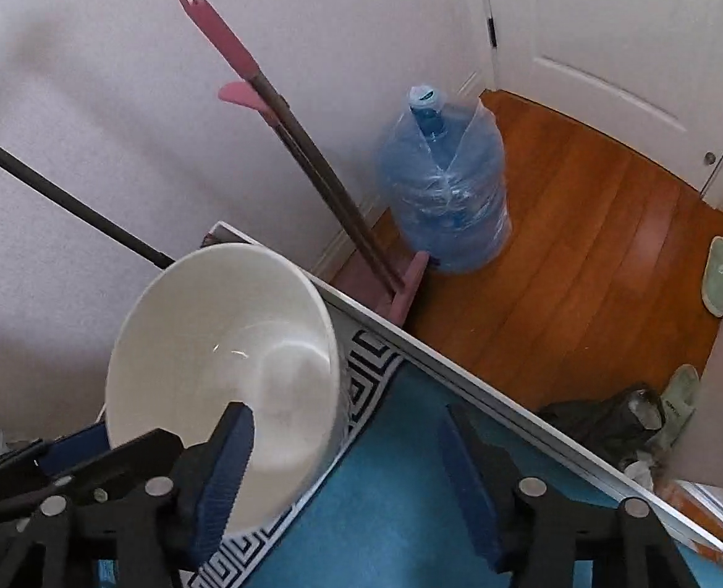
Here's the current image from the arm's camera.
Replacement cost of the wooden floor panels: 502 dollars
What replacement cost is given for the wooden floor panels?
502 dollars
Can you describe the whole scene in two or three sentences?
A black gripper reaches over a blue surface with a patterned border, next to an empty off-white round container. Beyond the surface's edge are long-handled cleaning tools leaning by a pale wall and a large blue water bottle wrapped in clear plastic. The floor is reddish-brown wood, with a white door at the top right and some footwear on the right.
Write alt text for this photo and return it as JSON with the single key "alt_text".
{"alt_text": "A black gripper above a blue surface beside an empty off-white container, with cleaning tools and a plastic-wrapped water bottle on a wooden floor behind."}
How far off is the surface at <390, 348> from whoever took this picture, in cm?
15.9
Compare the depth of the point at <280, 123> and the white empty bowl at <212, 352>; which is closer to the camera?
white empty bowl
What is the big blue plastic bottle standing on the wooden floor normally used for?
It is normally used to store and supply drinking water.
